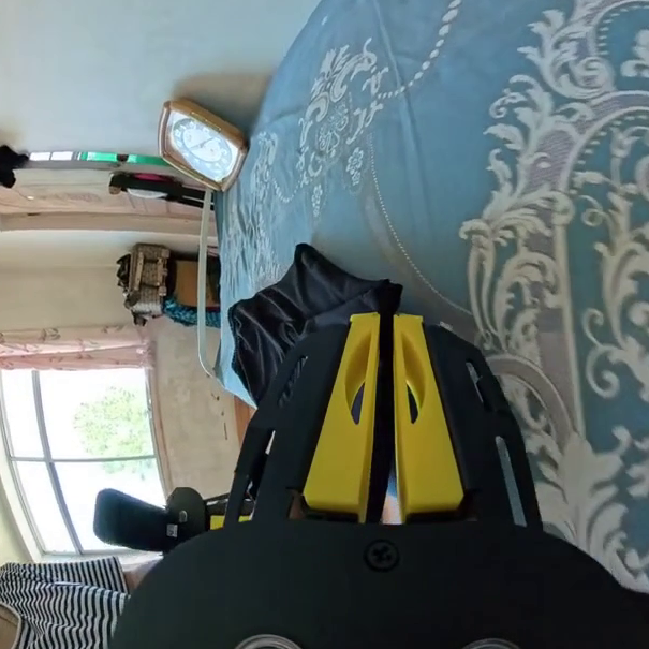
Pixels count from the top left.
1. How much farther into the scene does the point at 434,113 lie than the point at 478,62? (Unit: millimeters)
69
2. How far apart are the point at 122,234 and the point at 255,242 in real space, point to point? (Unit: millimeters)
2453
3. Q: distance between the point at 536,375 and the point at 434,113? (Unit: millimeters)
326
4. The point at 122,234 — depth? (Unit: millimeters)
2598
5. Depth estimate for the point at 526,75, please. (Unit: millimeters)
187
